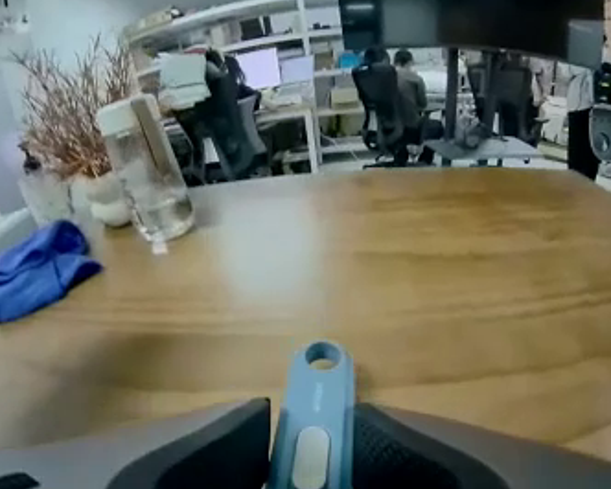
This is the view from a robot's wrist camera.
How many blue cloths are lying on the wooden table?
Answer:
One blue cloth
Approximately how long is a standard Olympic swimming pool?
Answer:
50 metres
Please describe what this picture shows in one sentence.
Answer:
A gripper holds a light blue tool above a wooden table bearing a clear container, dried branches and a blue cloth, with people seated in an office in the background.
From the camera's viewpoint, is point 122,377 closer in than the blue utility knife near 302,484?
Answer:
nope
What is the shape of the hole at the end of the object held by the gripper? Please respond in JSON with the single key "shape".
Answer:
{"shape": "round"}
